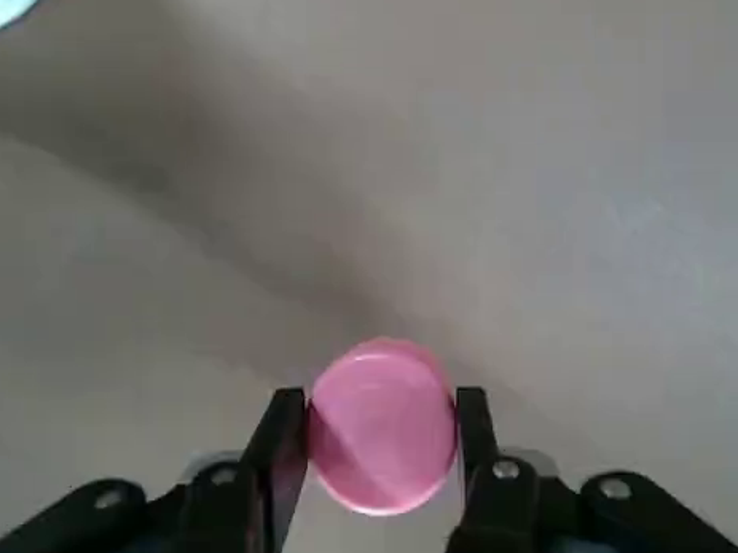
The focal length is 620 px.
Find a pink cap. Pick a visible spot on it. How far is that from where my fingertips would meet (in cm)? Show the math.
Where the fingertips would meet: pixel (384, 413), depth ≈ 15.6 cm
Pink cap: pixel (381, 410), depth ≈ 14.6 cm
Ahead = object depth - fingertip depth = 14.6 - 15.6 = -1.0 cm
Right of the fingertips ≈ 0.0 cm
Down from the fingertips ≈ -0.4 cm
Total distance = √(ahead² + right² + down²) = √((-1.0)² + 0.0² + (-0.4)²) = 1.1 cm
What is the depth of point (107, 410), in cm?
20.6
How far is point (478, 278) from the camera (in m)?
0.20
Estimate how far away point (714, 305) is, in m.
0.21
